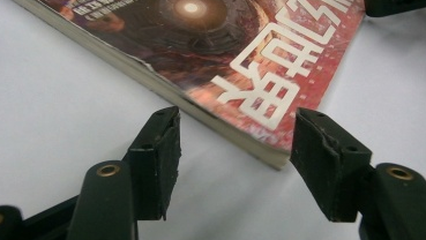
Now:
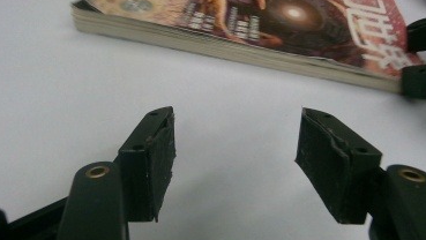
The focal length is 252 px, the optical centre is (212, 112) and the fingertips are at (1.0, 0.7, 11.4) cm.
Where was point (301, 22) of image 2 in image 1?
[188, 19]
